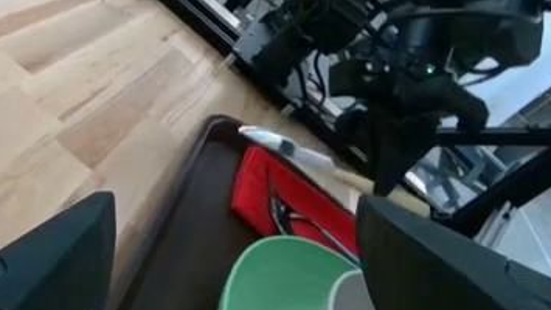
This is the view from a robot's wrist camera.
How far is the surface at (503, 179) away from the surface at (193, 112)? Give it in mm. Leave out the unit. 451
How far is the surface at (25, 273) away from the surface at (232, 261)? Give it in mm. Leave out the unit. 355
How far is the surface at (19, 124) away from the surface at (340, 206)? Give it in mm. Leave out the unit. 357
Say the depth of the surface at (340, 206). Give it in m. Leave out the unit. 0.578
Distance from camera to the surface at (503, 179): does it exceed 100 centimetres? No
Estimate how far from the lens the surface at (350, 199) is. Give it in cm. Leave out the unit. 66.9
